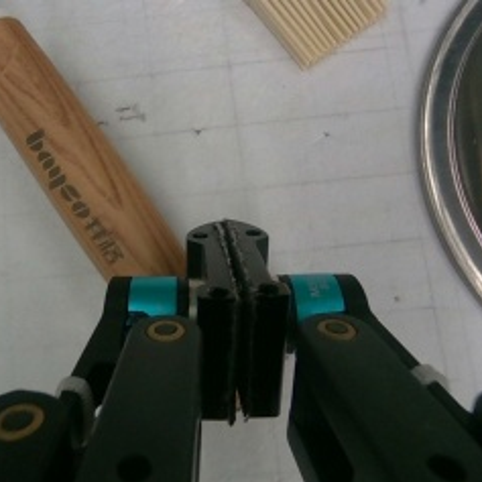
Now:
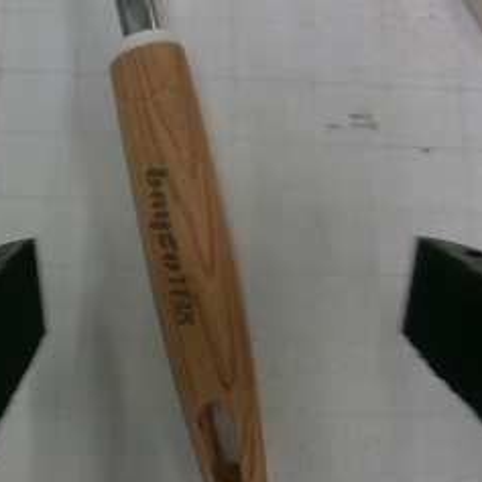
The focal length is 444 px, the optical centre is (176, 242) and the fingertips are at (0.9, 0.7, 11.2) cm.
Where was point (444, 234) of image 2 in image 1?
[222, 214]
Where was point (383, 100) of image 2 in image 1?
[149, 89]
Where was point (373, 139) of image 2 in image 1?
[141, 129]
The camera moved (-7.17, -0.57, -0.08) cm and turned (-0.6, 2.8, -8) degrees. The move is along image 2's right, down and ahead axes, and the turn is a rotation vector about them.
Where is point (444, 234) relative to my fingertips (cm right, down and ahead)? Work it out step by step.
In image 1: (222, 214)
Lens distortion: small
Corrected for the turn = (222, 214) rotated by (0.6, -2.8, 8) degrees = (204, 215)
Disparity in x = 204 - 444 = -240 px
Pixels from centre = 204 - 176 = 28 px
Depth = (focal length · move right - pixels from centre · move ahead) / disparity = (444 · (-7.17) - 28 · (-0.08)) / (-240) = (-3183.48 - (-2.24)) / (-240) = -3181.24 / (-240) = 13.3 cm
Right of the camera = (x - centre x) · depth / focal length = (444 - 176) · 13.3 / 444 = 8.0 cm
Down from the camera = (y - centre y) · depth / focal length = (234 - 242) · 13.3 / 444 = -0.2 cm
From the fingertips = (right, down, depth) - fingertips = (8.0, -0.2, 13.3) - (0.9, 0.7, 11.2) = (7.1, -0.9, 2.1) cm
Would the fingertips close on that exact spot? no
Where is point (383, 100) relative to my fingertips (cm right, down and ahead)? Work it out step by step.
In image 1: (149, 89)
Lens distortion: small
Corrected for the turn = (149, 89) rotated by (0.6, -2.8, 8) degrees = (149, 80)
Disparity in x = 149 - 383 = -234 px
Pixels from centre = 149 - 176 = -27 px
Depth = (focal length · move right - pixels from centre · move ahead) / disparity = (444 · (-7.17) - (-27) · (-0.08)) / (-234) = (-3183.48 - 2.16) / (-234) = -3185.64 / (-234) = 13.6 cm
Right of the camera = (x - centre x) · depth / focal length = (383 - 176) · 13.6 / 444 = 6.3 cm
Down from the camera = (y - centre y) · depth / focal length = (100 - 242) · 13.6 / 444 = -4.3 cm
From the fingertips = (right, down, depth) - fingertips = (6.3, -4.3, 13.6) - (0.9, 0.7, 11.2) = (5.4, -5.0, 2.4) cm
Would the fingertips close on that exact spot? no
